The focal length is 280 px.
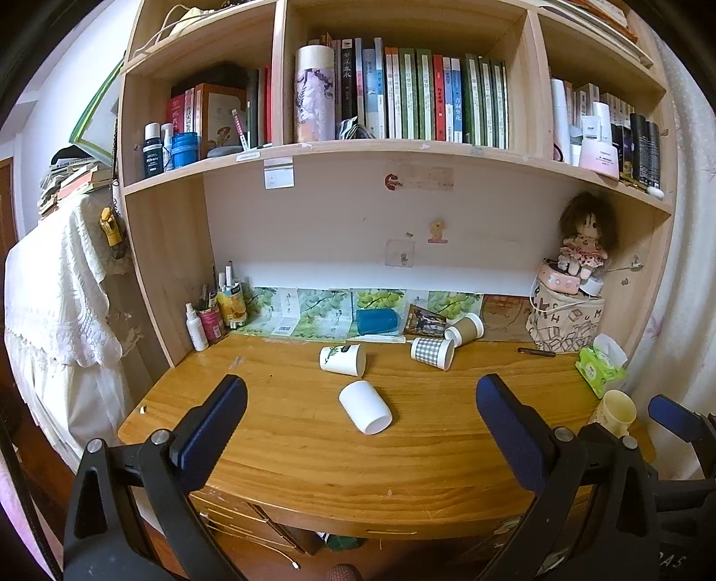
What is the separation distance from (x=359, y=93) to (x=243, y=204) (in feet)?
1.427

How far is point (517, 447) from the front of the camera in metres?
0.070

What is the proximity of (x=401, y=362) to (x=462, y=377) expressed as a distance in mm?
144

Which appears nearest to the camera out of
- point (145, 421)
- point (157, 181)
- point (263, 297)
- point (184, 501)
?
point (184, 501)

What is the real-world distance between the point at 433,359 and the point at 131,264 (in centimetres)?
70.2

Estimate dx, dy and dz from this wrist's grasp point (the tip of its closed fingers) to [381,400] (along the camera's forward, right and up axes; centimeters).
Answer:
(31.8, 3.8, -14.0)

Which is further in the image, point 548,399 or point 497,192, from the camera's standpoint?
point 497,192

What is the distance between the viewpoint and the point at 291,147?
0.329m

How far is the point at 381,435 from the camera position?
43.0cm

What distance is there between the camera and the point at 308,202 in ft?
2.138

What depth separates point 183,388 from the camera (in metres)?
0.514

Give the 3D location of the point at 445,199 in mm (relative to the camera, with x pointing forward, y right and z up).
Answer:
(606, 207, 238)

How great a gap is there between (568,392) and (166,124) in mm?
1083

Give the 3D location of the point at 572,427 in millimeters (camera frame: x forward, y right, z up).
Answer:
(377, 421, -255)

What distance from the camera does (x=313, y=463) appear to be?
0.380 meters

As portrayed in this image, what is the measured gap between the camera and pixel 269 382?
553 mm

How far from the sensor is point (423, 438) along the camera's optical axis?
1.380 ft

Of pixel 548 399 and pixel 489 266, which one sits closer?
pixel 548 399

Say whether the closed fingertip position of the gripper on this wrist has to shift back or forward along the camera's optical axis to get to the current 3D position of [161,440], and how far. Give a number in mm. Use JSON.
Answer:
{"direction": "back", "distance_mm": 70}

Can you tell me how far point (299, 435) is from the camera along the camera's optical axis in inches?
16.92

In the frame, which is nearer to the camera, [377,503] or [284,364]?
[377,503]

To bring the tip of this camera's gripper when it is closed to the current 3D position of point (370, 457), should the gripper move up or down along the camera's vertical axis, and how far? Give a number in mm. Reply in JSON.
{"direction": "down", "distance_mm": 221}

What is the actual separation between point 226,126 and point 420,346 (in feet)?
2.253

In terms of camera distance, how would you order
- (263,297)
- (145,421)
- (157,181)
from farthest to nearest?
(263,297) → (145,421) → (157,181)

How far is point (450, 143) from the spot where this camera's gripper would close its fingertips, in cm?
31.5

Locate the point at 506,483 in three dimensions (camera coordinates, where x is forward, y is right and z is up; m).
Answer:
(0.313, 0.232, -0.290)

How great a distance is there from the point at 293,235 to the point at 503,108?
57.8cm
